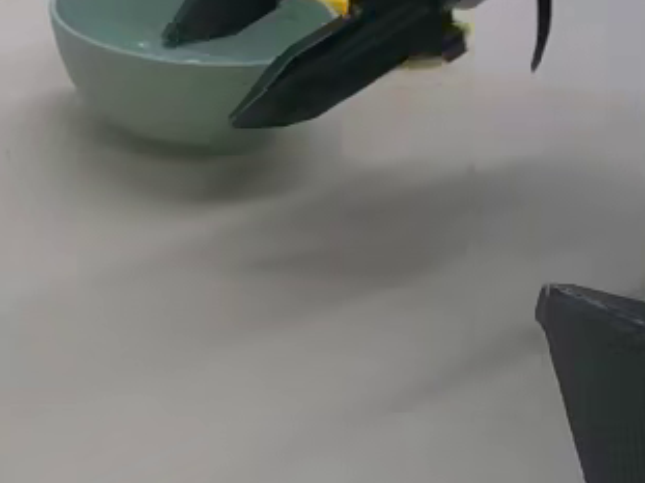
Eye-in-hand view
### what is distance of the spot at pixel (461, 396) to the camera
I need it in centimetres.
25.7 centimetres

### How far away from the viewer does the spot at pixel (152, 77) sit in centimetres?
30.8 centimetres

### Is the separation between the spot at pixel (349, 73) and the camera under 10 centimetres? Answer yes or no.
no

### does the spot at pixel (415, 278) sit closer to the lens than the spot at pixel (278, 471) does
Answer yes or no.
no

